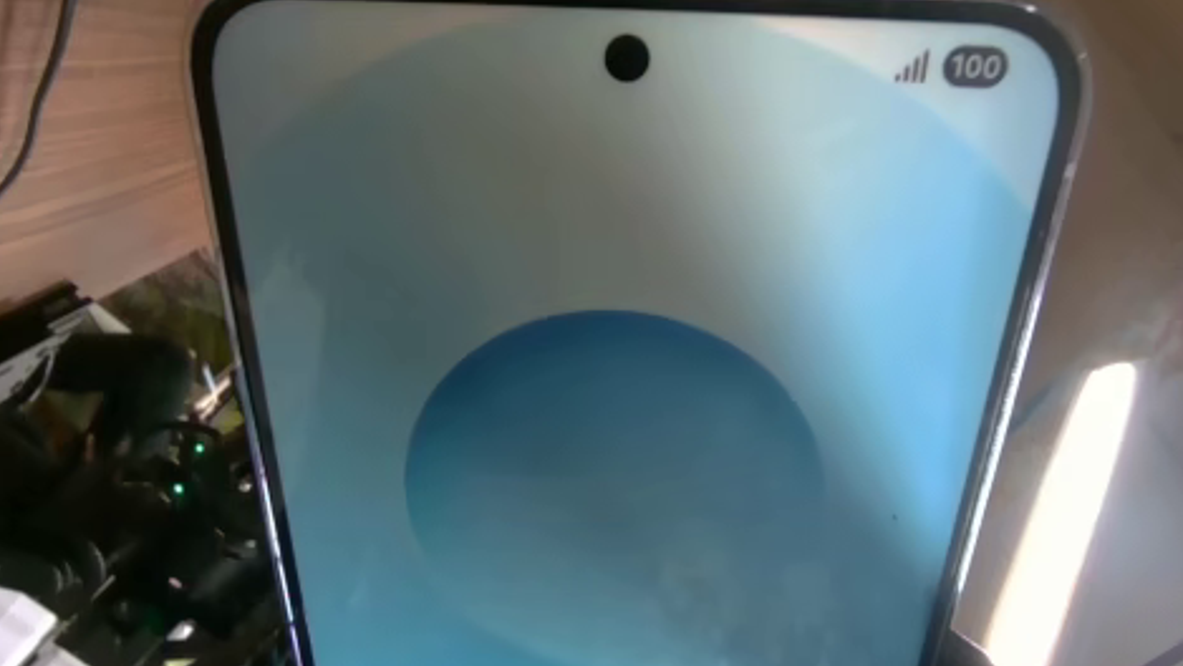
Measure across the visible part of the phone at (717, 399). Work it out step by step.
Actual span ≈ 7.3 cm
Opposite edges: (245, 399), (1007, 399)
Span in the image = 1007 - 245 = 762 px
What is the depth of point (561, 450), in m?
0.080
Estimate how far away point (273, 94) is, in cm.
6.8
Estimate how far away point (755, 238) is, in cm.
7.2
